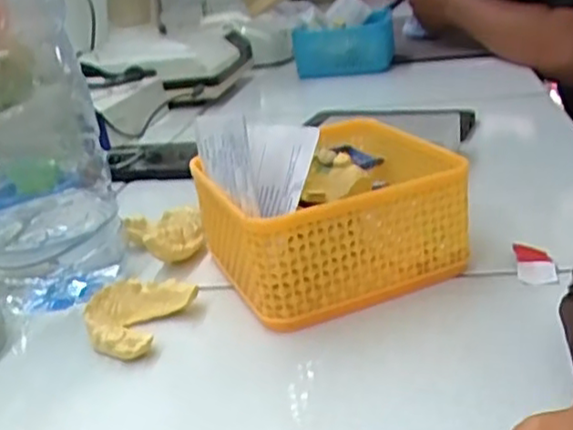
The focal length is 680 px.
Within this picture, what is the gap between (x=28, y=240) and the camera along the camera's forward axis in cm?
42.5

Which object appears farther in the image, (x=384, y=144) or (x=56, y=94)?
(x=384, y=144)

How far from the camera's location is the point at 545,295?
355 millimetres

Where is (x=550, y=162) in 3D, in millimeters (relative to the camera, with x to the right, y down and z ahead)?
(378, -75, 953)

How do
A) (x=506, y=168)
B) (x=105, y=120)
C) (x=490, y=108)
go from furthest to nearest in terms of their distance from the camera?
(x=506, y=168), (x=490, y=108), (x=105, y=120)

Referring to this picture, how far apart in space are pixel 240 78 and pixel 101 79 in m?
0.262

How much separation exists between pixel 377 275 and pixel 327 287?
0.029 m

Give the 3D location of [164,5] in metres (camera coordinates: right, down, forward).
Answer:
(-0.198, -0.342, 1.129)

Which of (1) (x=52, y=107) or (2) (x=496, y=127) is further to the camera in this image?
(2) (x=496, y=127)

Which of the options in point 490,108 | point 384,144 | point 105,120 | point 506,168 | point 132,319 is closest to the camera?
point 132,319

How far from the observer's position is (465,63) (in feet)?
2.896

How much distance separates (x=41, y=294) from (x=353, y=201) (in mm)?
211

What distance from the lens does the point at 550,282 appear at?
358mm

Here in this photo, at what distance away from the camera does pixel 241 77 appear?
3.229ft

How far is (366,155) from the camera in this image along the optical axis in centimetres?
45.5

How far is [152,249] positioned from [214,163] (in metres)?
0.083

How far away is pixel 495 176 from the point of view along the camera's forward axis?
999mm

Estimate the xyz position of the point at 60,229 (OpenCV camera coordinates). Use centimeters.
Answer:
(-14.0, 0.9, 43.2)

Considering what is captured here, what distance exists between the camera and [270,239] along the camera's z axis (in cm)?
32.9

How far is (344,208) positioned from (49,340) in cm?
18.4

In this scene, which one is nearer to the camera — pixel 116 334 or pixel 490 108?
pixel 116 334

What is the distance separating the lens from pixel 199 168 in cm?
41.1

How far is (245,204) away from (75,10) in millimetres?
692
